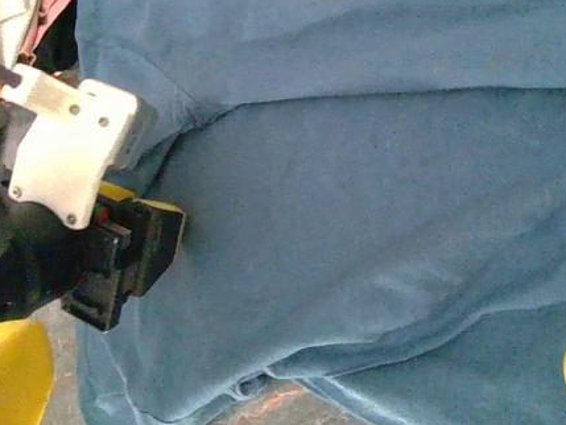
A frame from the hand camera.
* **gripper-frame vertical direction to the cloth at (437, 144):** down
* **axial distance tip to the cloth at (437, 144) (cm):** 16.1
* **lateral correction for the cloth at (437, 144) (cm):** right 6.4
